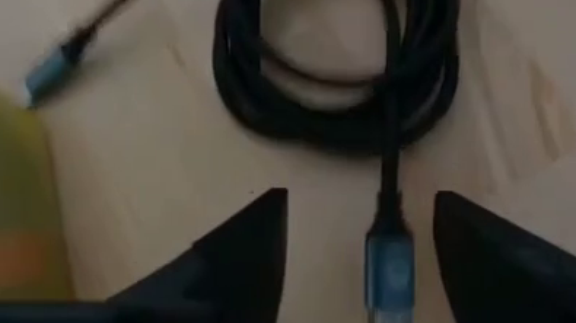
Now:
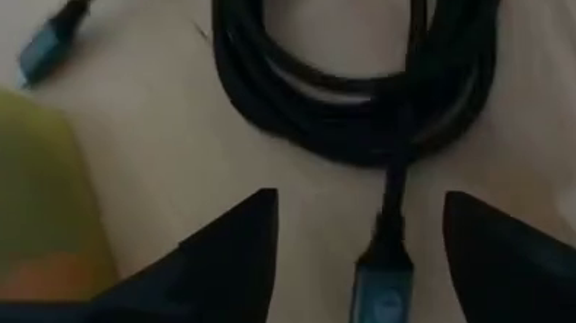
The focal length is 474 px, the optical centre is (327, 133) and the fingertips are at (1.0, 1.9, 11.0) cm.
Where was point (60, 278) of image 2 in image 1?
[11, 267]
